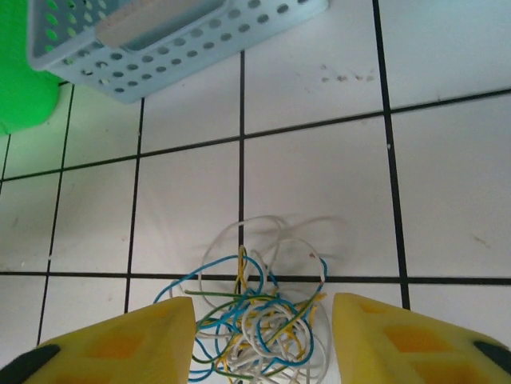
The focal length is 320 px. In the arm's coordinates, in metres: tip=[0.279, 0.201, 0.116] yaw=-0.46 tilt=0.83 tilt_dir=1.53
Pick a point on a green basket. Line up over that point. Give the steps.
Green basket: at (29, 92)
Spot straight below the gripper: (335, 296)
Error right in the picture ≈ -0.264 m
Error up in the picture ≈ 0.187 m
Picture right, in the arm's axes = (cos(yaw), sin(yaw)) = (cos(-0.46), sin(-0.46)) = (0.896, -0.444)
Picture up, in the arm's axes = (-sin(yaw), cos(yaw)) = (0.444, 0.896)
Move = error right · picture right + error up · picture up = -0.264 · (0.896, -0.444) + 0.187 · (0.444, 0.896) = (-0.154, 0.285) m
New position = tip + move = (0.279, 0.201) + (-0.154, 0.285) = (0.125, 0.486) m
Length of the move = √((-0.154)² + 0.285²) = 0.324 m
Lined up to begin with (within 0.02 m)? 0.324 ≥ 0.02, so no
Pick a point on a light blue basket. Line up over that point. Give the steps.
Light blue basket: at (206, 34)
Spot straight below the gripper: (335, 296)
Error right in the picture ≈ -0.065 m
Error up in the picture ≈ 0.176 m
Picture right, in the arm's axes = (cos(yaw), sin(yaw)) = (cos(-0.46), sin(-0.46)) = (0.896, -0.444)
Picture up, in the arm's axes = (-sin(yaw), cos(yaw)) = (0.444, 0.896)
Move = error right · picture right + error up · picture up = -0.065 · (0.896, -0.444) + 0.176 · (0.444, 0.896) = (0.020, 0.187) m
New position = tip + move = (0.279, 0.201) + (0.020, 0.187) = (0.299, 0.388) m
Length of the move = √(0.020² + 0.187²) = 0.188 m
Lined up to begin with (within 0.02 m)? 0.188 ≥ 0.02, so no
